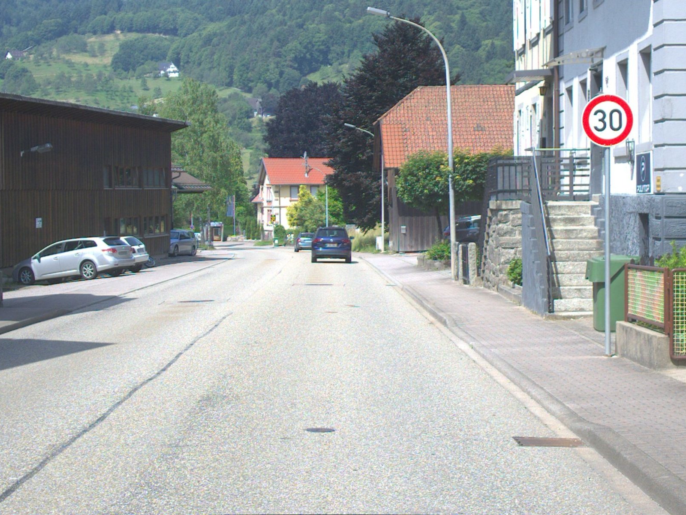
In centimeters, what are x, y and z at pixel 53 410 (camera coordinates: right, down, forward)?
(-243, 128, 1232)

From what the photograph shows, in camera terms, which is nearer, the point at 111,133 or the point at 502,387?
the point at 502,387

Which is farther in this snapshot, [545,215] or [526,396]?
[545,215]

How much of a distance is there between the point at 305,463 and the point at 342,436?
4.20ft

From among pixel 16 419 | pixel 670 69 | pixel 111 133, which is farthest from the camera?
pixel 111 133

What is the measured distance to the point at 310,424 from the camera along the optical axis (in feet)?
38.0

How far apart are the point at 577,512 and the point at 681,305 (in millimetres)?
6867

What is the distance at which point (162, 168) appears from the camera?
242 feet

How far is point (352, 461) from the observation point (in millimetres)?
9771

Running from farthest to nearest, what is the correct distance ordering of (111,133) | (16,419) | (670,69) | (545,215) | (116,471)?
1. (111,133)
2. (545,215)
3. (670,69)
4. (16,419)
5. (116,471)

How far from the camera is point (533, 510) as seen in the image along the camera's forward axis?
820cm

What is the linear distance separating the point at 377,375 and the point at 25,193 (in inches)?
1709

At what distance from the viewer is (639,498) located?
8608 mm

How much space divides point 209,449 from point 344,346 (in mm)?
9049

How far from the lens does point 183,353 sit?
17.6 meters

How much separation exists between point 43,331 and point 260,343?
210 inches

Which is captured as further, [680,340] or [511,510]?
[680,340]

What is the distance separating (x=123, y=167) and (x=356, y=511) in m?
61.3

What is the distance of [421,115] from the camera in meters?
79.3

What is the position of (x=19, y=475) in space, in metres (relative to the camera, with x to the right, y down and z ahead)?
(-1.98, 1.32, 8.96)

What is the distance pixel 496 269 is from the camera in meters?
34.9

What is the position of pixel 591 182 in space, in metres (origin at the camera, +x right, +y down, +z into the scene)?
(4.79, -1.43, 28.45)

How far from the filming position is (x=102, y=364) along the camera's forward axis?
54.3ft
